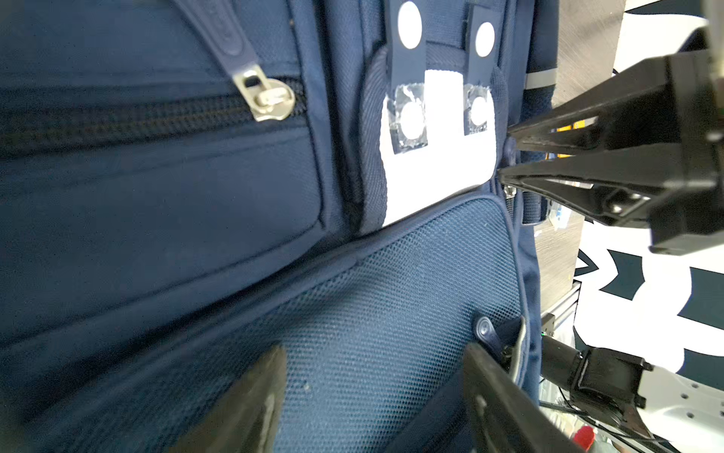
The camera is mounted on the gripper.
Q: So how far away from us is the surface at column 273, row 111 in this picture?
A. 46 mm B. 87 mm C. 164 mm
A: B
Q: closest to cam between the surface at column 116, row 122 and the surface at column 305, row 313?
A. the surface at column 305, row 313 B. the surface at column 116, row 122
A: B
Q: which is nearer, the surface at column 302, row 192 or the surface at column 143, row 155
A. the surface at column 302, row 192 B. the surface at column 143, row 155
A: B
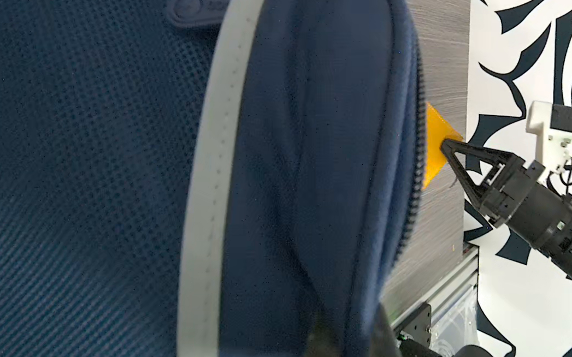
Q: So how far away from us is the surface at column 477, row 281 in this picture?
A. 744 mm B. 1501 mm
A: A
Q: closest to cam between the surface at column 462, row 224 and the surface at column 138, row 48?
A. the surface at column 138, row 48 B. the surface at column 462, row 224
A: A
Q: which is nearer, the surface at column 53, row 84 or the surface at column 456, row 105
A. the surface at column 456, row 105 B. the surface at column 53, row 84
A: B
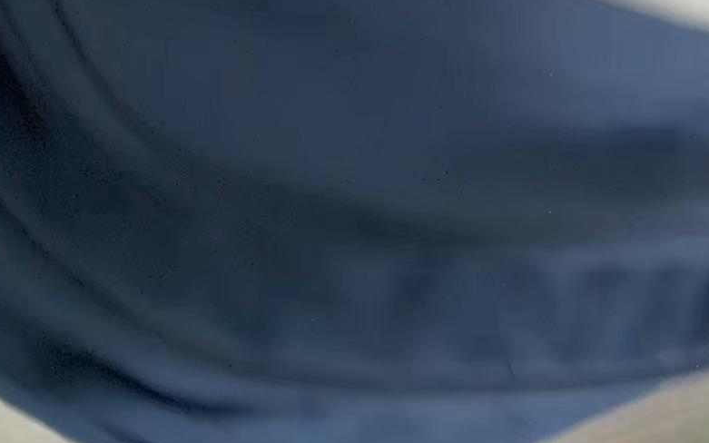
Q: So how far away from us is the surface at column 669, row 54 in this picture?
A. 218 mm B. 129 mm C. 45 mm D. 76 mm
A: B
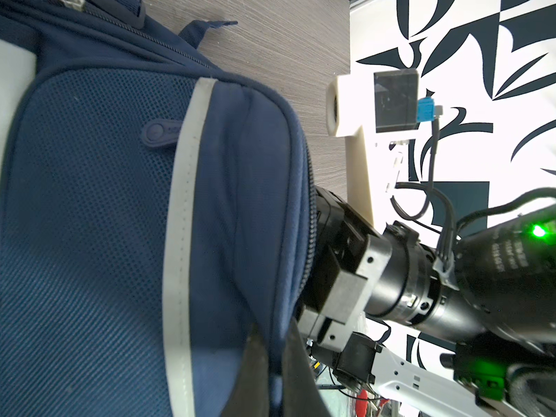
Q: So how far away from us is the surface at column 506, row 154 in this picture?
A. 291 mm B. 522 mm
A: B
